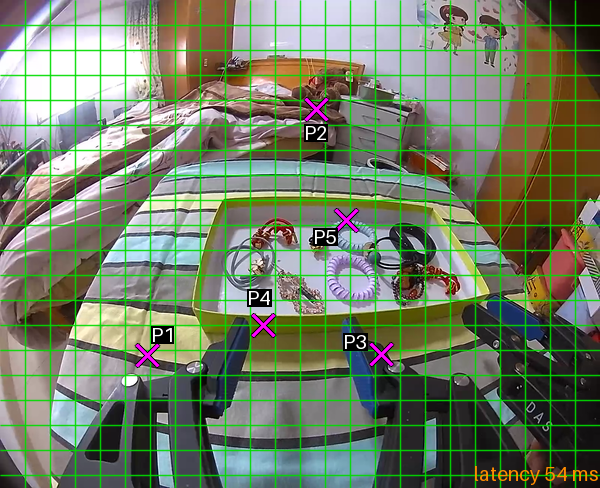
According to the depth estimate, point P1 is 14.6 cm from the camera.
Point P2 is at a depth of 109.4 cm.
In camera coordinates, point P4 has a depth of 16.2 cm.
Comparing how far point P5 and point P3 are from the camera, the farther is point P5.
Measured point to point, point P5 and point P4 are 17.4 cm apart.
